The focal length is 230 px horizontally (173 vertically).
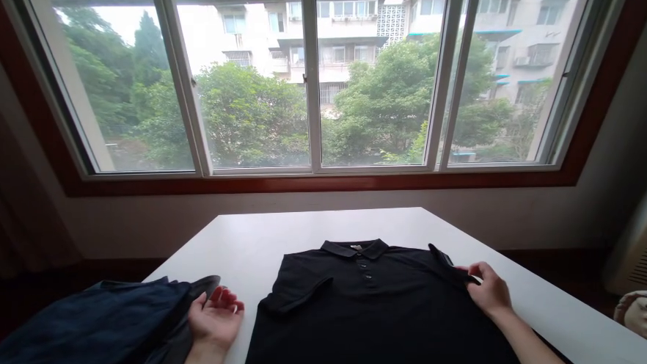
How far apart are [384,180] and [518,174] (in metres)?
0.923

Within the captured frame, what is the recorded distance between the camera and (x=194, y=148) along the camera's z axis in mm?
1368

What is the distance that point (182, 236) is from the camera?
1676 mm

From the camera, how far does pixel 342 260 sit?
57.6 cm

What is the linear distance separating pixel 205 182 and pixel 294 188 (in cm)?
58.3

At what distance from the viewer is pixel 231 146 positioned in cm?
717.7

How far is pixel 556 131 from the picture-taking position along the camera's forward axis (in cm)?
152.1

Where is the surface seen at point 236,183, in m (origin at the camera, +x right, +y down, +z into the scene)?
(-0.571, 0.018, 1.486)

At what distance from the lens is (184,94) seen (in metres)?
1.287

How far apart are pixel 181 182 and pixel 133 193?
0.419 metres

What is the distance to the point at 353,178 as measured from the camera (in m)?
1.536

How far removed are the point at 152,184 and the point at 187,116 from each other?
650mm

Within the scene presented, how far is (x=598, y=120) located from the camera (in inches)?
57.22

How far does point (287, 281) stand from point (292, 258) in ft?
0.365

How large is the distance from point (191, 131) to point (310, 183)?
2.675ft

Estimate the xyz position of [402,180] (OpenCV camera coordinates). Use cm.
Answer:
(53.2, -1.1, 157.1)

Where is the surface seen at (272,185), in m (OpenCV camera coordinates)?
(-0.339, 0.030, 1.493)

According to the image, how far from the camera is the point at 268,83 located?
24.954 feet
